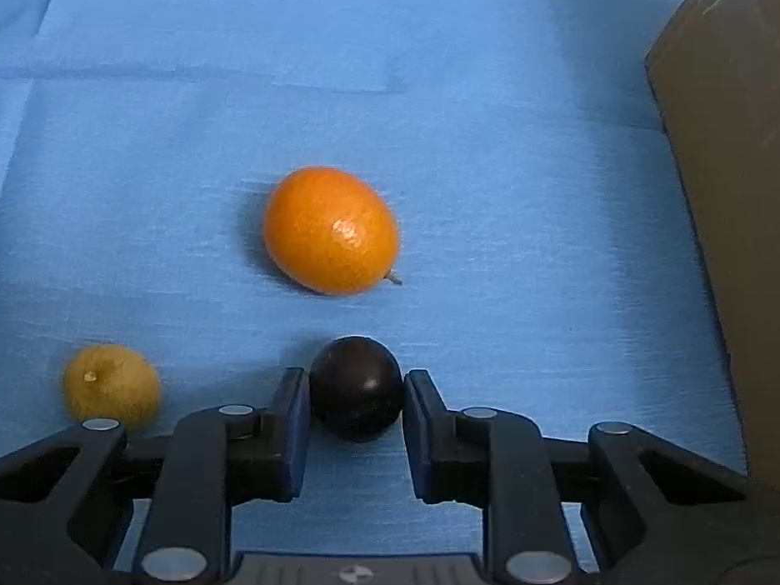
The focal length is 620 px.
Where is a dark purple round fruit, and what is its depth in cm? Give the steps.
Position in the image: (355, 387)
Endpoints: (356, 336), (356, 441)
Span in the image = 441 - 336 = 105 px
True span ~ 2.6 cm
Depth = focal length * true span / span in the image = 620 * 2.6 / 105 = 15.4 cm
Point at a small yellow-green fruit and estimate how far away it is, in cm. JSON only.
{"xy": [112, 384], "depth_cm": 14.6}
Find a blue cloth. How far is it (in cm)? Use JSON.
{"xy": [212, 145], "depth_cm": 21.1}
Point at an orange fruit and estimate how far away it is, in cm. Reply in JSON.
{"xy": [330, 230], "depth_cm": 17.3}
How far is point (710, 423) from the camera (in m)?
0.19
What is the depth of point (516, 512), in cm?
7.2
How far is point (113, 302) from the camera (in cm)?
17.9
